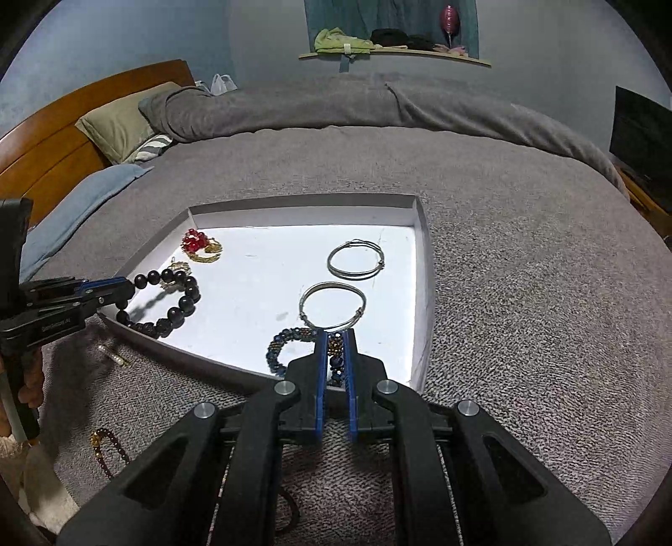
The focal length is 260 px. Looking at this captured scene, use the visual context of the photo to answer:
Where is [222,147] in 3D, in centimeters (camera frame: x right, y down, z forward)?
(-33.0, -38.7, 65.9)

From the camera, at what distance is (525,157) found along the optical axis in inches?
16.65

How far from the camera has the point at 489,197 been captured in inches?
11.58

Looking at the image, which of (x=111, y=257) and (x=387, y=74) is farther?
(x=387, y=74)

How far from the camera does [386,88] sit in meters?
0.610

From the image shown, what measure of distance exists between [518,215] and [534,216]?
2.7 centimetres

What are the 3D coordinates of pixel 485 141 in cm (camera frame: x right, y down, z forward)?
(38.2, -33.6, 49.9)

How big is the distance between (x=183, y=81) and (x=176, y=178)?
1.379 m

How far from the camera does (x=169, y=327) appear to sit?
18.5 cm

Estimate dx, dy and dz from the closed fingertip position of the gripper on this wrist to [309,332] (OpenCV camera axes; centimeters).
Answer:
(-1.7, 0.2, 4.3)

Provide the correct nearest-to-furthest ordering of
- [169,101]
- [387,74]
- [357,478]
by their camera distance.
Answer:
[357,478] → [169,101] → [387,74]

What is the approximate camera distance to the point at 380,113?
602 mm

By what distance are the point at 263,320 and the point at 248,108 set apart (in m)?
0.852

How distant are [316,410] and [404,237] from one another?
0.649 ft

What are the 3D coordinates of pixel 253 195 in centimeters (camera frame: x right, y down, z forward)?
(-12.0, -12.3, 36.8)

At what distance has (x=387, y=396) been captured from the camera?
0.075 meters

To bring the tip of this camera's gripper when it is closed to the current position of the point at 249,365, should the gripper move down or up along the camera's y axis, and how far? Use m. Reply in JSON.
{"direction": "down", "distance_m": 0.023}

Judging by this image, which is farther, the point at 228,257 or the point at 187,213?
the point at 187,213

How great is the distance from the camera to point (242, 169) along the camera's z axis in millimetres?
476

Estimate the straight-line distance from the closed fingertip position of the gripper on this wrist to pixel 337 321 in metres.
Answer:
0.049

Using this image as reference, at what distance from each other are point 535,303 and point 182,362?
10.53 inches

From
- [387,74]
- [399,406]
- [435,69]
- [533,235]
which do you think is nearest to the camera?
[399,406]

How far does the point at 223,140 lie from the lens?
0.730 metres

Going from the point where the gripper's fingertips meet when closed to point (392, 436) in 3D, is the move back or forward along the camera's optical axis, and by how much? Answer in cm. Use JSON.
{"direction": "back", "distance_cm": 6.5}

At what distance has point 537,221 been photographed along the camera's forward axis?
9.61 inches

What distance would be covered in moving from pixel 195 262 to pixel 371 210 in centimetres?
19.9

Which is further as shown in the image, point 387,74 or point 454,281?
point 387,74
